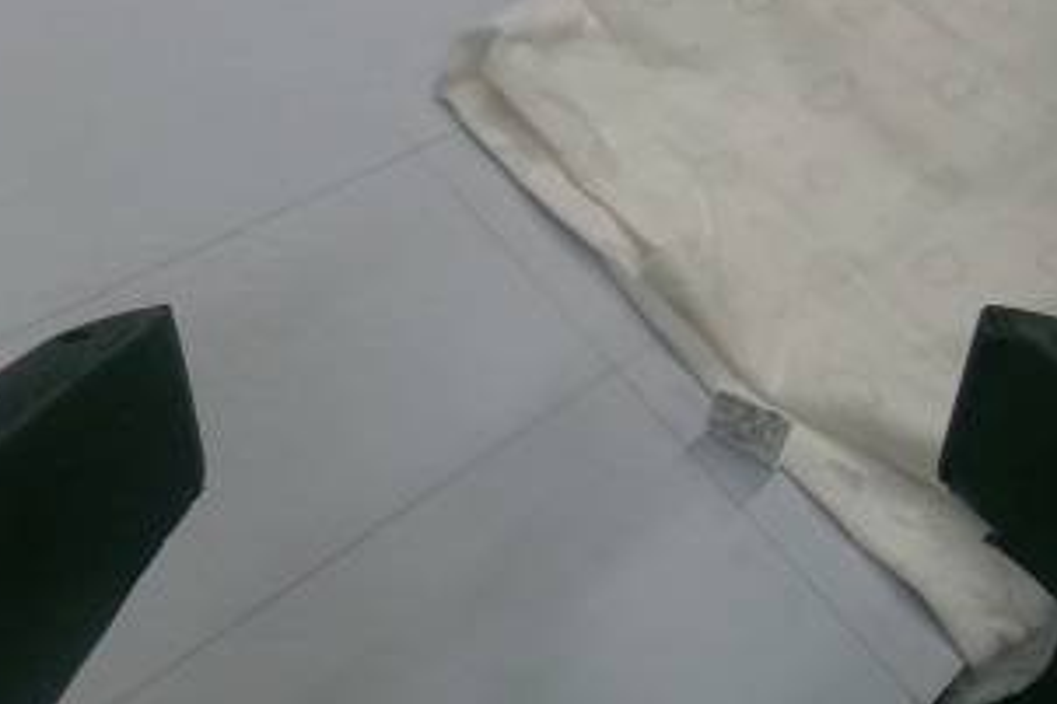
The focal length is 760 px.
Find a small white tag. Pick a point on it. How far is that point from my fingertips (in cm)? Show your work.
Where the fingertips would meet: at (551, 370), depth ≈ 10.8 cm
Small white tag: at (747, 425), depth ≈ 18.6 cm
Ahead = object depth − fingertip depth = 18.6 − 10.8 = 7.8 cm
Right of the fingertips ≈ 5.1 cm
Down from the fingertips ≈ 1.0 cm
Straight-line distance = √(ahead² + right² + down²) = √(7.8² + 5.1² + 1.0²) = 9.4 cm
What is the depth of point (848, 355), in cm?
20.9
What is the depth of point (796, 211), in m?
0.233
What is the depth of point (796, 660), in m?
0.172
